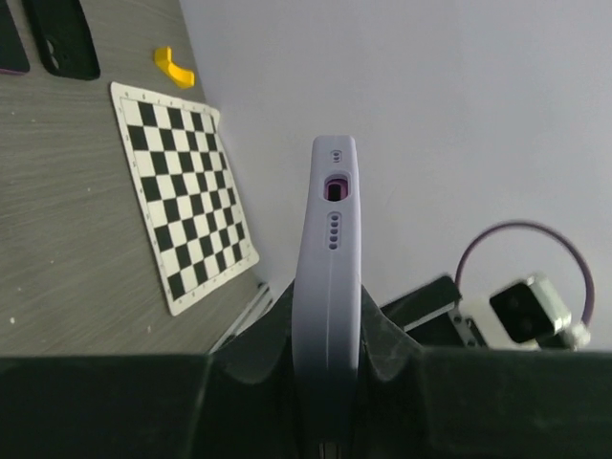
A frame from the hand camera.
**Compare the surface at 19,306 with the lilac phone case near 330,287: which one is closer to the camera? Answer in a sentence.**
The surface at 19,306 and the lilac phone case near 330,287 differ in depth, and the closer of them is the lilac phone case near 330,287.

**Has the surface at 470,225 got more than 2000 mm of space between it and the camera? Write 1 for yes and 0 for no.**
0

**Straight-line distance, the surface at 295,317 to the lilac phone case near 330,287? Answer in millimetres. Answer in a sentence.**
The straight-line distance between the surface at 295,317 and the lilac phone case near 330,287 is 9 mm.

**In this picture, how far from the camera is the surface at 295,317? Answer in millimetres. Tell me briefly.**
The scene depth at the surface at 295,317 is 82 mm.

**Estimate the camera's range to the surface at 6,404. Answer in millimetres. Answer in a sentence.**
Seen from the camera, the surface at 6,404 lies at a depth of 33 mm.

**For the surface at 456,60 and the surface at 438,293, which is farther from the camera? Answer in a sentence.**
Looking at the surface at 456,60 and the surface at 438,293, the one further back is the surface at 456,60.

